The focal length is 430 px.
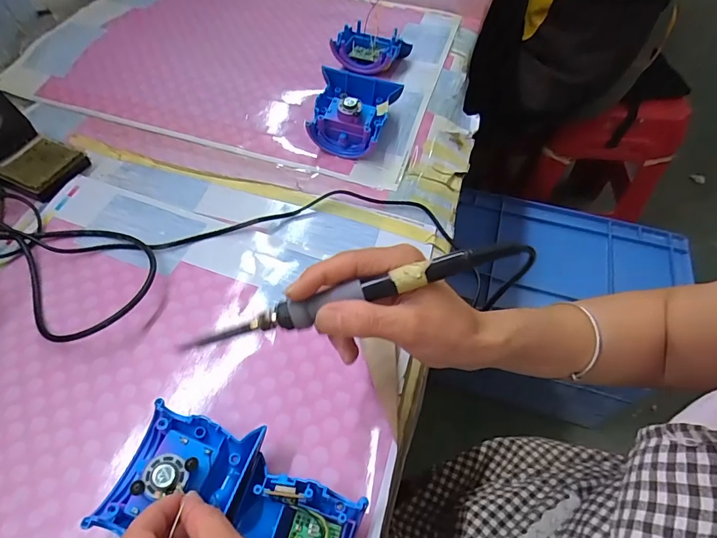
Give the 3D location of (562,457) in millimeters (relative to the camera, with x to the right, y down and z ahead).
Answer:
(216, 202, 465)

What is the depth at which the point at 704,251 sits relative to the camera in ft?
4.866

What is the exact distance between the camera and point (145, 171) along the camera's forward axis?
466 millimetres

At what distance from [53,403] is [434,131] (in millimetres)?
460

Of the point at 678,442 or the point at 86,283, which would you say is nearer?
the point at 678,442

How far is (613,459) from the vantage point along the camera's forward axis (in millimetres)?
462

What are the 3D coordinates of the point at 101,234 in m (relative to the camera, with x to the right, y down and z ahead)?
(-0.249, -0.033, 0.408)

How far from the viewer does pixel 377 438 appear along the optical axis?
31.7 cm

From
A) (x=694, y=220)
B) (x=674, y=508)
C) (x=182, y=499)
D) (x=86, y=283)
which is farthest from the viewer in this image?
(x=694, y=220)

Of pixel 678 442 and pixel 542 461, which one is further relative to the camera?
pixel 542 461

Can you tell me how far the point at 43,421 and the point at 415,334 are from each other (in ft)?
0.933

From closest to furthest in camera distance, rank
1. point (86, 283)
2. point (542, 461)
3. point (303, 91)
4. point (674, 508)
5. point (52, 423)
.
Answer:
point (674, 508)
point (52, 423)
point (86, 283)
point (542, 461)
point (303, 91)

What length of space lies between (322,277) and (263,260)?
0.555 ft

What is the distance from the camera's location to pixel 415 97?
0.535 metres

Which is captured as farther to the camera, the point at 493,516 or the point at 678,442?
the point at 493,516

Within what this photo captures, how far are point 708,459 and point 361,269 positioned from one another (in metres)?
0.187

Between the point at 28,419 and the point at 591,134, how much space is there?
1.168 metres

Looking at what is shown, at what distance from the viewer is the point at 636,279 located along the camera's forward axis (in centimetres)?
92.1

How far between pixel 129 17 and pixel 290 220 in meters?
0.461

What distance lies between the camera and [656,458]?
0.224 m

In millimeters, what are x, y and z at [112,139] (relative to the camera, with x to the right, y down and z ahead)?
(-290, -152, 498)

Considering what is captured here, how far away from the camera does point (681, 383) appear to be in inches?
14.00

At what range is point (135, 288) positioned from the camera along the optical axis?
0.377m
